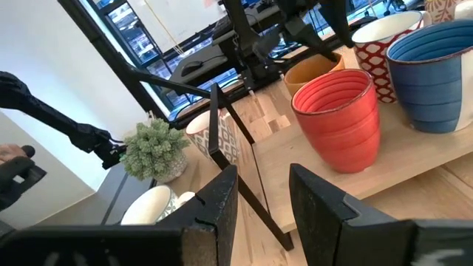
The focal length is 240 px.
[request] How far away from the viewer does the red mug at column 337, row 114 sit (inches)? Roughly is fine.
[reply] 9 in
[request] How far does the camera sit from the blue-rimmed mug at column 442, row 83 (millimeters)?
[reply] 228 mm
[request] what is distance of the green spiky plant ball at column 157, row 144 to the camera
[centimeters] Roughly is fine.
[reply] 51 cm
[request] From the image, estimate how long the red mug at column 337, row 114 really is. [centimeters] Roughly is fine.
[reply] 12 cm
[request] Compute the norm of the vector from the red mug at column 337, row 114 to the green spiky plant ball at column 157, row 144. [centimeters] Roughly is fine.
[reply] 39 cm
